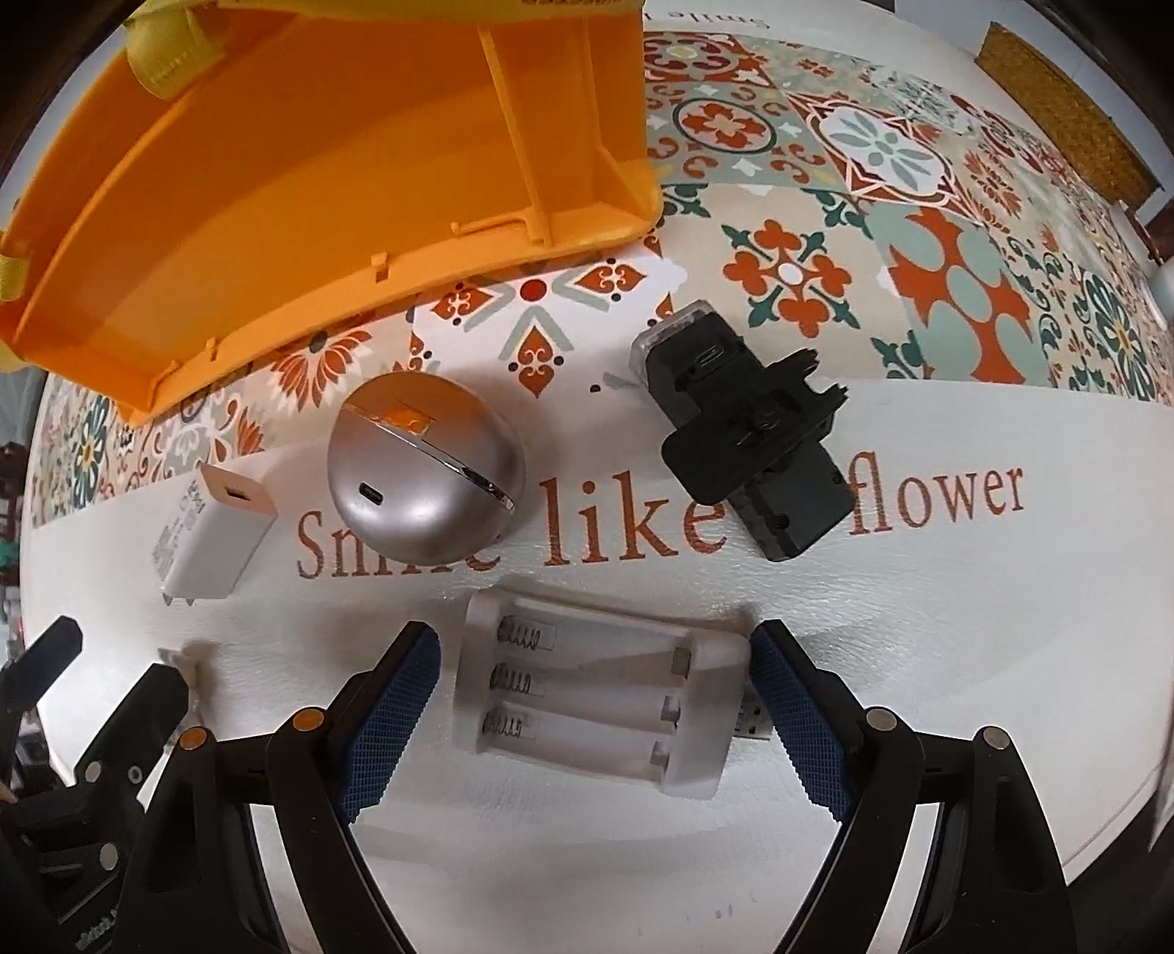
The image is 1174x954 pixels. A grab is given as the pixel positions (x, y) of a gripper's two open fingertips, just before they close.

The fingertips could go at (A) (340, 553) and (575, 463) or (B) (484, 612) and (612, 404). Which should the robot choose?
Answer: A

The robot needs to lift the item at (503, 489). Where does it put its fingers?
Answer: [[383, 589], [489, 368]]

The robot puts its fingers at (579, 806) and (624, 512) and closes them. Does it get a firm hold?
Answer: No

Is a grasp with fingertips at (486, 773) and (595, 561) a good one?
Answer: Yes

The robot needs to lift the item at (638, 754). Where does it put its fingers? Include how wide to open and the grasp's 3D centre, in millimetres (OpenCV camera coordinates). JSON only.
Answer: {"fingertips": [[445, 686], [748, 707]], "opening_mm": 88, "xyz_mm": [0, 55, 118]}

